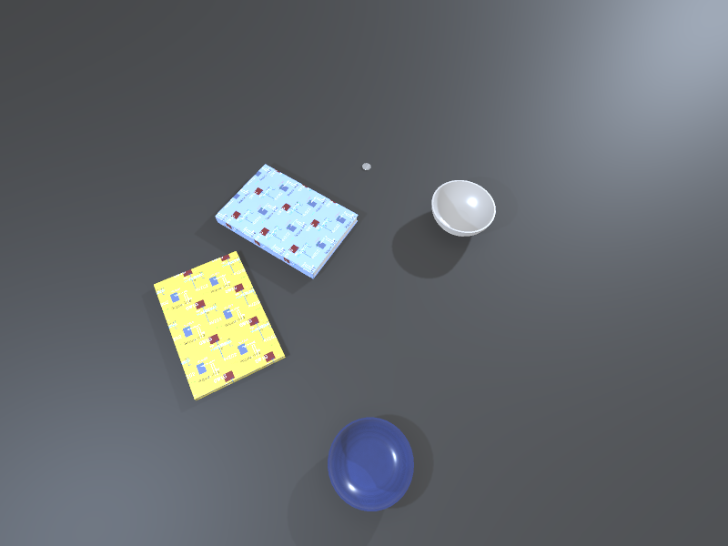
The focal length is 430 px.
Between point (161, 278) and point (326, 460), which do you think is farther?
point (161, 278)

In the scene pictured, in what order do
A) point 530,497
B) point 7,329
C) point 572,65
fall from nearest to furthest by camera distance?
1. point 530,497
2. point 7,329
3. point 572,65

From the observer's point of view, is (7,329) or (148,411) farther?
(7,329)

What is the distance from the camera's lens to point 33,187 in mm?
890

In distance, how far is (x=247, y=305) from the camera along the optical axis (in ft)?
2.58

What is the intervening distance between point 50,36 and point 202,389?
1024 millimetres

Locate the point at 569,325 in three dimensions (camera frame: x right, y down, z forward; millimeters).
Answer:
(383, 98, 812)

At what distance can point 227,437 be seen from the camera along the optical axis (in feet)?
2.28

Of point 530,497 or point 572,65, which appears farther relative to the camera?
point 572,65

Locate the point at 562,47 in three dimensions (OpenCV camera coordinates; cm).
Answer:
(54.1, -61.3, 118.4)

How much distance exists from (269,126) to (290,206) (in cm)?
24.8

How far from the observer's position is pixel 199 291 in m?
0.79

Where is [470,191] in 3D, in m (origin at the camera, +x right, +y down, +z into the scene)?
(0.221, -0.169, 0.905)

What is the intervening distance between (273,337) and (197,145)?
49.2cm

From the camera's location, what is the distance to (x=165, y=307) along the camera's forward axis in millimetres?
776

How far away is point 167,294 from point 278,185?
0.30 meters

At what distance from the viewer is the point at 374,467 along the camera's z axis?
26.81 inches

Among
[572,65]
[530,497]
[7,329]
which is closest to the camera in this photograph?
[530,497]

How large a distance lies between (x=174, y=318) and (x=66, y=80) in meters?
0.70

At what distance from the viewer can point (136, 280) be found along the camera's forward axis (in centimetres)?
80.9

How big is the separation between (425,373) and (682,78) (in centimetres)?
108.3

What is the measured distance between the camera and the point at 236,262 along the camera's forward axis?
0.82 m

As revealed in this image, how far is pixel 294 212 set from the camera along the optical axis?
0.87 metres
